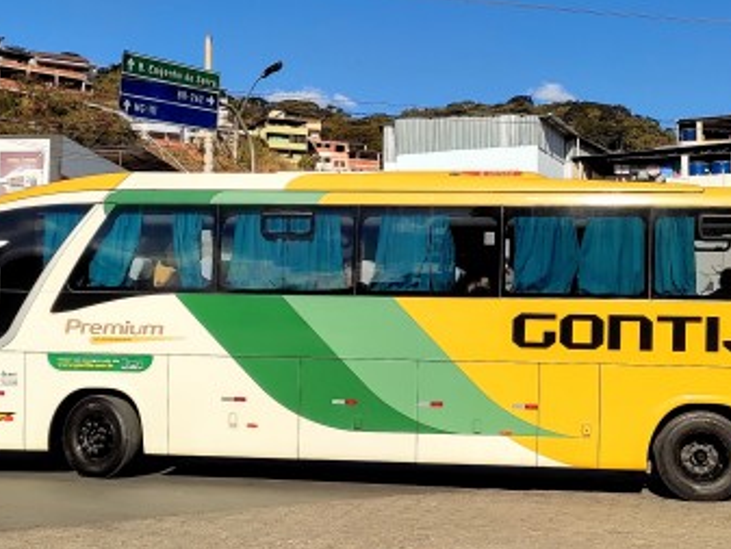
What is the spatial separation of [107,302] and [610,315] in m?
5.72

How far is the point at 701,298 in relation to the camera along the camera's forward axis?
10.1 metres

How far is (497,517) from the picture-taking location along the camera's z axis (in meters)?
9.05

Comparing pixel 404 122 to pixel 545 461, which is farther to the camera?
pixel 404 122

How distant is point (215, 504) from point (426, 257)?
3413 mm

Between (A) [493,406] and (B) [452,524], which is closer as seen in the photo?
(B) [452,524]

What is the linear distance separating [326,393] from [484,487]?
2.09 m

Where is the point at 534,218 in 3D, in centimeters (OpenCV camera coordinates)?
(185, -62, 1059)

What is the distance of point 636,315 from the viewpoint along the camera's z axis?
1019 centimetres

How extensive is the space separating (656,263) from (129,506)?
19.3 ft

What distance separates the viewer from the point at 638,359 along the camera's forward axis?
10.2 m

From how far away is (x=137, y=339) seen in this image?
1155 cm

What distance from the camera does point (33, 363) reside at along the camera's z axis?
1185 cm

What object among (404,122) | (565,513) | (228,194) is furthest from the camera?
(404,122)

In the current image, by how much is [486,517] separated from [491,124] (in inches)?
1860

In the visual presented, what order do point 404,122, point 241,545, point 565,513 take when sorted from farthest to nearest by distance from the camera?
point 404,122
point 565,513
point 241,545

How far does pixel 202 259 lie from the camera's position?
11.4 meters

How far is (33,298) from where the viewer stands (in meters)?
11.9

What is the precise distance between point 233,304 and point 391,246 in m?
1.92

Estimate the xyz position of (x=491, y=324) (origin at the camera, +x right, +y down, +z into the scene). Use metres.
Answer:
(1.37, 0.54, 10.59)

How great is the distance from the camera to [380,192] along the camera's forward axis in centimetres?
1105

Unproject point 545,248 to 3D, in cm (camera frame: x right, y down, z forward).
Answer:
(195, -28, 1052)

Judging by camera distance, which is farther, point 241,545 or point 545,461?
point 545,461
